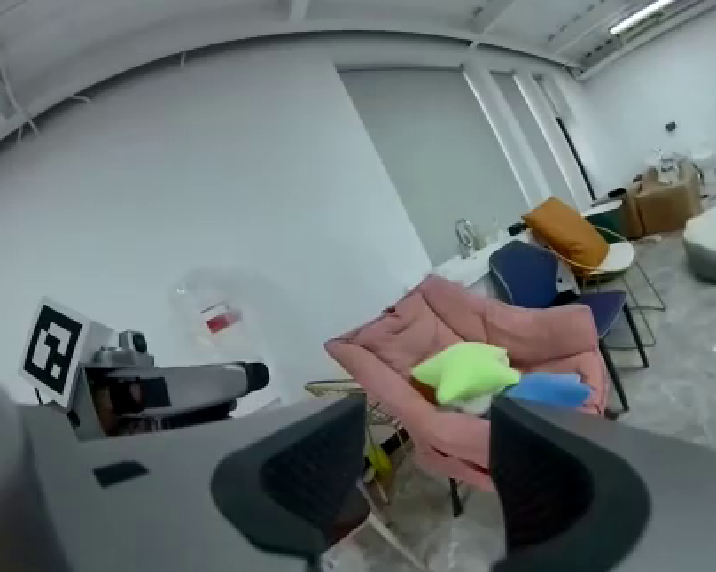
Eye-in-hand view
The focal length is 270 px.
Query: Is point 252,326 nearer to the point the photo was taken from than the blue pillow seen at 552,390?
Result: no
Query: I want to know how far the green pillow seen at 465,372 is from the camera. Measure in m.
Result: About 0.707 meters from the camera.
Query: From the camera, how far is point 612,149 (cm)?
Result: Estimated at 297.9 centimeters.
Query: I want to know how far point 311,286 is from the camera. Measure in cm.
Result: 141.4 centimeters or so.
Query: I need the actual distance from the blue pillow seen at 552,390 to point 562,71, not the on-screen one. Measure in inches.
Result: Around 201.8 inches.
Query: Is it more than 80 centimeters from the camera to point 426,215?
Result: yes
